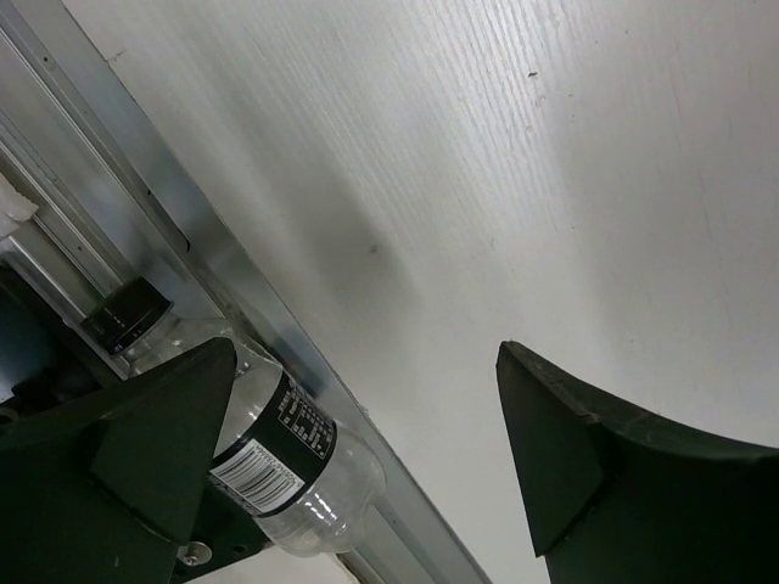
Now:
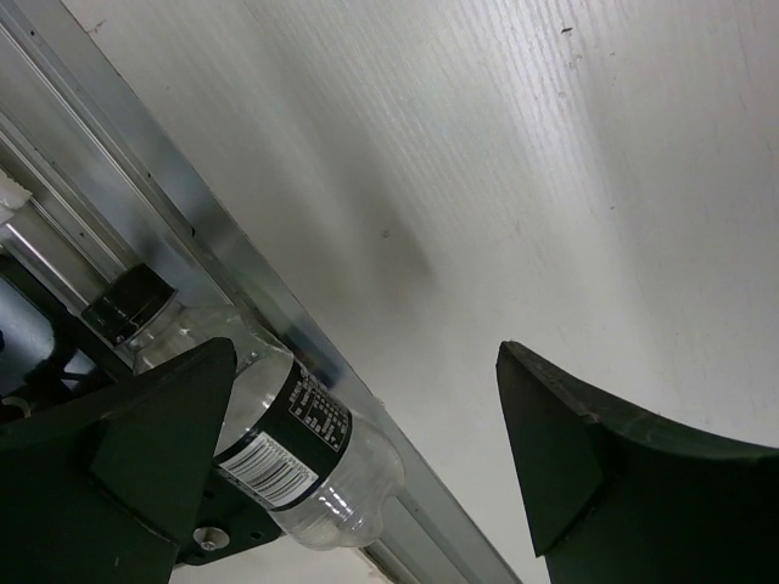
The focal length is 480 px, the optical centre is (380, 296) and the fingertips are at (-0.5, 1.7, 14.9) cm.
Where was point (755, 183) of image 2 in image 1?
[691, 207]
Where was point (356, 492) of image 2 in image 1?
[339, 498]
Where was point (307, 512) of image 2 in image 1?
[292, 519]
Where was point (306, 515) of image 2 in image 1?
[291, 521]
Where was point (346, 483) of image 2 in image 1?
[330, 490]
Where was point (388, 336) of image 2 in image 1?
[373, 347]
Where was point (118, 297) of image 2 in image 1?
[118, 308]
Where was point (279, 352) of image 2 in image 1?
[269, 363]
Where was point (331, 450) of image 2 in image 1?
[317, 457]
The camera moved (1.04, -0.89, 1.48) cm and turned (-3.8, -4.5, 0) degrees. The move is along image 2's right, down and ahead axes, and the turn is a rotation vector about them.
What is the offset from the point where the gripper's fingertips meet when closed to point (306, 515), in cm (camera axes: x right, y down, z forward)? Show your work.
In image 1: (291, 521)
Lens distortion: small
With the camera's turn undone = (291, 521) rotated by (3.8, 4.5, 0) degrees = (331, 481)
Parallax in y = 481 - 515 = -34 px
Pixels from centre = 481 - 296 = 185 px
Depth = (focal length * move down - pixels from centre * move ahead) / parallax = (480 * (-0.89) - 185 * 1.48) / (-34) = (-427.2 - 273.8) / (-34) = -701 / (-34) = 20.6 cm
Right of the camera = (x - centre x) * depth / focal length = (306 - 380) * 20.6 / 480 = -3.2 cm
Down from the camera = (y - centre y) * depth / focal length = (515 - 296) * 20.6 / 480 = 9.4 cm
From the fingertips = (right, down, depth) - fingertips = (-3.2, 9.4, 20.6) - (-0.5, 1.7, 14.9) = (-2.7, 7.7, 5.7) cm
Between the fingers? no
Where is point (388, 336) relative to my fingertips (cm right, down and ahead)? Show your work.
In image 1: (373, 347)
Lens distortion: small
With the camera's turn undone = (373, 347) rotated by (3.8, 4.5, 0) degrees = (411, 315)
Parallax in x = 411 - 388 = 23 px
Pixels from centre = 411 - 380 = 31 px
Depth = (focal length * move right - pixels from centre * move ahead) / parallax = (480 * 1.04 - 31 * 1.48) / 23 = (499.2 - 45.88) / 23 = 453.32 / 23 = 19.7 cm
Right of the camera = (x - centre x) * depth / focal length = (388 - 380) * 19.7 / 480 = 0.3 cm
Down from the camera = (y - centre y) * depth / focal length = (336 - 296) * 19.7 / 480 = 1.6 cm
From the fingertips = (right, down, depth) - fingertips = (0.3, 1.6, 19.7) - (-0.5, 1.7, 14.9) = (0.8, -0.1, 4.8) cm
Between the fingers? no
